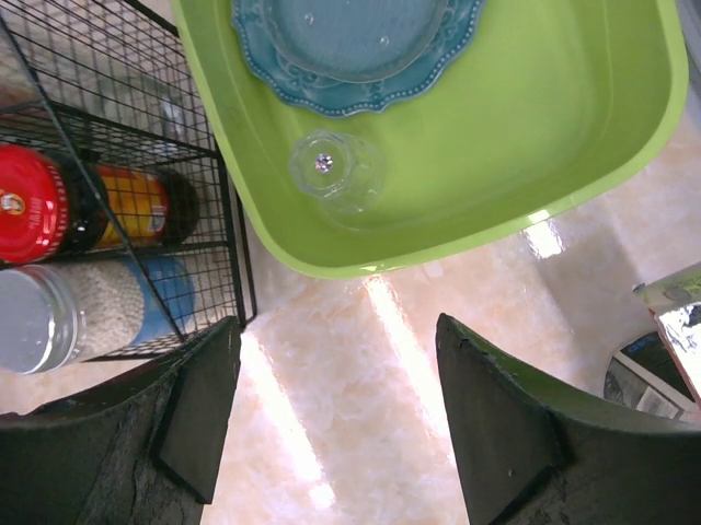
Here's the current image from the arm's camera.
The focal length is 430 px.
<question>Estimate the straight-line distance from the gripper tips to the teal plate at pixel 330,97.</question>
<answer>240 mm</answer>
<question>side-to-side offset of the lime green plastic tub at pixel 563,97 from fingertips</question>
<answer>right by 160 mm</answer>
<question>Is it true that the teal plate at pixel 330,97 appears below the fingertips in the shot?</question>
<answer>no</answer>
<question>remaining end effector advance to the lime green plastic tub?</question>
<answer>213 mm</answer>
